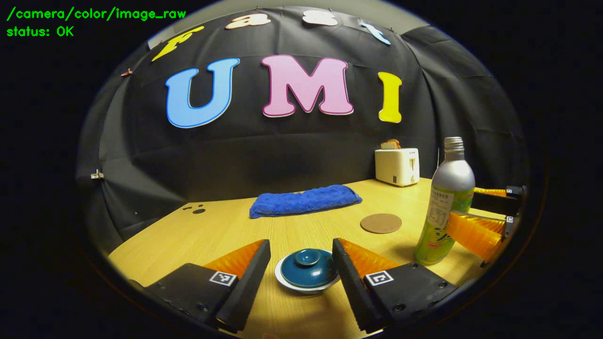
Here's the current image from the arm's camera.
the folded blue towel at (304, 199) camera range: 19.0 inches
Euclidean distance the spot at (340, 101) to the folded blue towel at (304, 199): 18.0 inches
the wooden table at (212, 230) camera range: 12.8 inches
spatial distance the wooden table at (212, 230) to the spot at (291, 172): 14.9 inches
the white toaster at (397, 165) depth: 20.1 inches
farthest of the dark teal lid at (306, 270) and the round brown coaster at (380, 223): The round brown coaster
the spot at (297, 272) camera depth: 4.5 inches
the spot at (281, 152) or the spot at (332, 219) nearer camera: The spot at (332, 219)
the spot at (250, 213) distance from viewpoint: 16.3 inches
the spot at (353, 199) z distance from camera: 17.1 inches
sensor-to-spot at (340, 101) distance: 20.8 inches
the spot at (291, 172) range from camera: 23.4 inches
